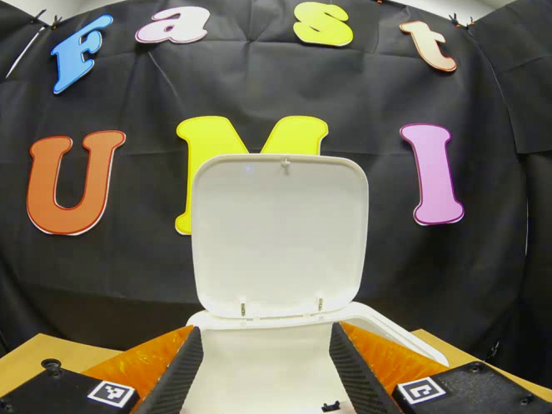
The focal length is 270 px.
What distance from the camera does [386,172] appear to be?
621mm

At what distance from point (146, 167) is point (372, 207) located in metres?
0.55

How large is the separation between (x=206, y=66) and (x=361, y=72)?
0.41 metres

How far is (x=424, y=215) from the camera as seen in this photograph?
0.61 metres

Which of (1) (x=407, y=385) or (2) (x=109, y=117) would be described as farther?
(2) (x=109, y=117)

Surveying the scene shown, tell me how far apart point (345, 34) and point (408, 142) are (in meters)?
0.42

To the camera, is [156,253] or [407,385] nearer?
[407,385]

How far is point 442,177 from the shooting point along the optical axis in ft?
2.02

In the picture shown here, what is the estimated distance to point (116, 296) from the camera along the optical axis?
518 millimetres

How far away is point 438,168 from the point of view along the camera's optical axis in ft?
2.02

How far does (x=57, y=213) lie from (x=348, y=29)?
1.01m

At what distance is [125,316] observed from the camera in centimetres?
51.6

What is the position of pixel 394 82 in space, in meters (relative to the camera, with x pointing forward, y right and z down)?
(0.618, 0.331, -0.396)

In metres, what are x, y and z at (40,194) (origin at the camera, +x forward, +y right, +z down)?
(0.493, -0.614, -0.046)

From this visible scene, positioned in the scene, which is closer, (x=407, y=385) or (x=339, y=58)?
(x=407, y=385)

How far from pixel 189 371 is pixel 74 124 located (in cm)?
73.3

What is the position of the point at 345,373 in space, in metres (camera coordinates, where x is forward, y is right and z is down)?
(0.105, 0.035, 0.093)

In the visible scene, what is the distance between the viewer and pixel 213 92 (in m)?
0.58

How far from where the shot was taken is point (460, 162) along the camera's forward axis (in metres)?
0.62

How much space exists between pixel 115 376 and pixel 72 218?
0.62 meters

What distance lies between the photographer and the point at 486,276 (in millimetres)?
554
